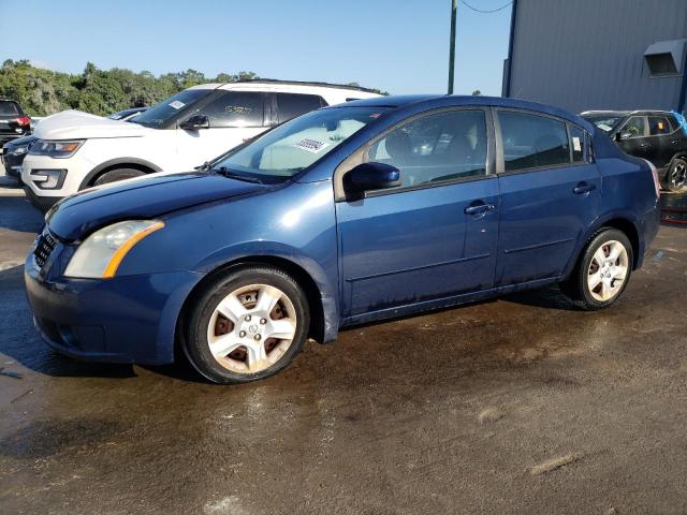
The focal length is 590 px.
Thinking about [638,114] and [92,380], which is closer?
[92,380]

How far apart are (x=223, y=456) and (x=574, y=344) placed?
2.47 metres

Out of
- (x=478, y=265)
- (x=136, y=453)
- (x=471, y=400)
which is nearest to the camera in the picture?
(x=136, y=453)

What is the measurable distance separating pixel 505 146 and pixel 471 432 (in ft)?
6.61

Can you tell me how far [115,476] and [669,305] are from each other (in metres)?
4.27

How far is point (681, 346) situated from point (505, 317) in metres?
1.16

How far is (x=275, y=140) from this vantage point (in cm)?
418

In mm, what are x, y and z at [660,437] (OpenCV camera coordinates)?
(1488, 843, 2787)

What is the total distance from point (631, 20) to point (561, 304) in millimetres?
20287

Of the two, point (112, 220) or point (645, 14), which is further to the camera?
point (645, 14)

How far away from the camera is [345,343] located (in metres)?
3.92

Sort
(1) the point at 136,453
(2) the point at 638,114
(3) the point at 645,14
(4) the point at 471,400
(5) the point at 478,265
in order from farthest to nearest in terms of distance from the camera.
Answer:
(3) the point at 645,14 → (2) the point at 638,114 → (5) the point at 478,265 → (4) the point at 471,400 → (1) the point at 136,453

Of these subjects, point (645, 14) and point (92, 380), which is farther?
point (645, 14)

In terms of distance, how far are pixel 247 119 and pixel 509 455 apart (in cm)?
582

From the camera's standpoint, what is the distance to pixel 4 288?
4.98 m

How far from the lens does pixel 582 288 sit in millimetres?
4449

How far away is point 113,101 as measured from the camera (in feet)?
164

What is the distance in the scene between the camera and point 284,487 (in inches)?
93.7

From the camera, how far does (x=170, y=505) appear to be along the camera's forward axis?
2.26 meters

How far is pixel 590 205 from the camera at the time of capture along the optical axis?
168 inches

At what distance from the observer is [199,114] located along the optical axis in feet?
23.5

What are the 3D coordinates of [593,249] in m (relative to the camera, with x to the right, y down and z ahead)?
(1.85, -0.06, 4.41)

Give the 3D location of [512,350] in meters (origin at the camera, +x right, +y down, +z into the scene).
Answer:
(1.09, 0.60, 3.83)
